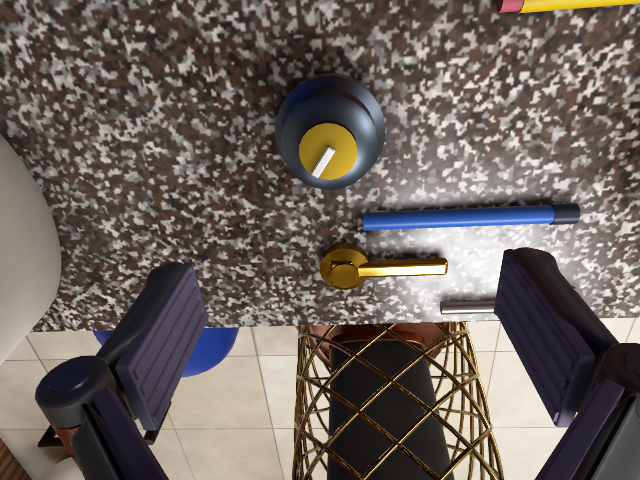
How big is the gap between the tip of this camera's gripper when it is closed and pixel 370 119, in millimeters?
111

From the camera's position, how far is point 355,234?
289mm

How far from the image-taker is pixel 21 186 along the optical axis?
26.6 cm

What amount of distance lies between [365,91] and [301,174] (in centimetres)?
5.7

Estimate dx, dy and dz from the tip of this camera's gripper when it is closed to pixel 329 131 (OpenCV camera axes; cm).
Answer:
(-0.4, -6.9, 7.0)

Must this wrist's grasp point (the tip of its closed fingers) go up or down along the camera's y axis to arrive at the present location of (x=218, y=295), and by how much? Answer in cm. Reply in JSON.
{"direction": "down", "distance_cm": 2.9}

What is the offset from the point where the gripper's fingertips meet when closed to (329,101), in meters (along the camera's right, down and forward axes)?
(-0.004, -0.085, 0.073)

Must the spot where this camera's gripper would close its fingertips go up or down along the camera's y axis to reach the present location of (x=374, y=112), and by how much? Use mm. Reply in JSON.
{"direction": "up", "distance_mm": 86}

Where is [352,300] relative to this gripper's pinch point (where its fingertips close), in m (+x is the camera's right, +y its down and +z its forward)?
(0.017, 0.032, 0.183)

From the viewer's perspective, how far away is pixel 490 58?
228mm

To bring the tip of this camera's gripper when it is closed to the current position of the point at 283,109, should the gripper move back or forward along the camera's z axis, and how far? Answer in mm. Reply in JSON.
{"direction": "forward", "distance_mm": 96}

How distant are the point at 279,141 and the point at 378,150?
5.8 centimetres

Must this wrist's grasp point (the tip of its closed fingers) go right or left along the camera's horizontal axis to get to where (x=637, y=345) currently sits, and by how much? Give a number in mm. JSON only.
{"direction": "right", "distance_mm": 59}

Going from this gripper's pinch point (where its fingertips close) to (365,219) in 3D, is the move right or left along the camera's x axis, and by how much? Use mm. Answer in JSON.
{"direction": "right", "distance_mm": 22}

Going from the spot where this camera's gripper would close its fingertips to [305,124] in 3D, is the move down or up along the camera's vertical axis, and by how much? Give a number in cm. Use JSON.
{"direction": "up", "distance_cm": 7.4}

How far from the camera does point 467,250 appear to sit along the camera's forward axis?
0.291m

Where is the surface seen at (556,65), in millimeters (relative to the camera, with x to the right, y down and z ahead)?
(131, -97, 228)

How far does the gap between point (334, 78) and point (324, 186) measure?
0.190ft

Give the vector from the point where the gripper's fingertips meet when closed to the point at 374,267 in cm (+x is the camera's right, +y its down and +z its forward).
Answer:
(3.0, 0.4, 15.3)

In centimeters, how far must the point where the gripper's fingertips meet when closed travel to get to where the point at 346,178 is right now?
10.3
